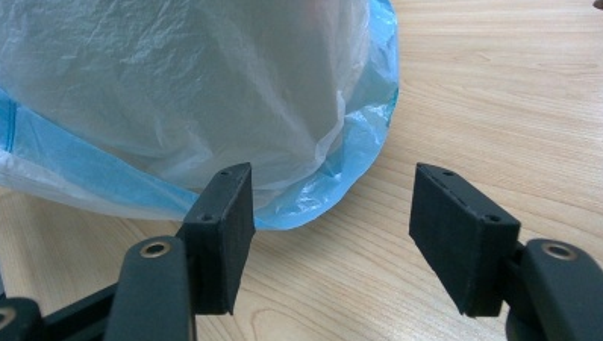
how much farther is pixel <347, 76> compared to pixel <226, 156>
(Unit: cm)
3.4 cm
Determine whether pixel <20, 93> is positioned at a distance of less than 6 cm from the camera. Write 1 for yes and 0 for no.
0
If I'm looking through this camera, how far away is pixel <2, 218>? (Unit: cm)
30.8 cm
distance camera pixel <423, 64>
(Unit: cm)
31.6 cm
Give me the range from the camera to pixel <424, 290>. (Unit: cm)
15.2 cm
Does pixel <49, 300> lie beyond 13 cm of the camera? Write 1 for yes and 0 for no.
1
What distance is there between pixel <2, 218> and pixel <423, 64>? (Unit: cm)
42.4 cm
